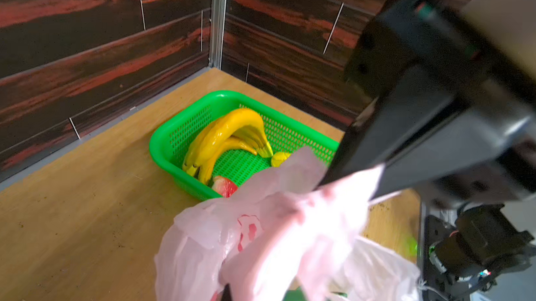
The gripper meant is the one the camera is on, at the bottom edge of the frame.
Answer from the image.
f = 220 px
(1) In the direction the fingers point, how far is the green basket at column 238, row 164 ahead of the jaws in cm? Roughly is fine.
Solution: 39
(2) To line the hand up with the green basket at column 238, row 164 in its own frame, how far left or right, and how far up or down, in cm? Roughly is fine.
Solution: right 1 and down 13
